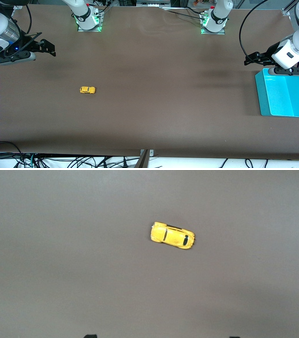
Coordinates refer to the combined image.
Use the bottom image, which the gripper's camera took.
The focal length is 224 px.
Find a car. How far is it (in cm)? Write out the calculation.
Pixel: (172, 235)
Opposite edges: (150, 230), (194, 241)
Span in pixels = √((194 − 150)² + (241 − 230)²) = 45 px
Real span ≈ 10.9 cm
Depth = focal length × real span / span in pixels = 224 × 10.9 / 45 = 54.3 cm
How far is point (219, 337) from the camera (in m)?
0.608
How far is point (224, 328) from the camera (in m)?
0.603
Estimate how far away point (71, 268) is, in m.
0.587
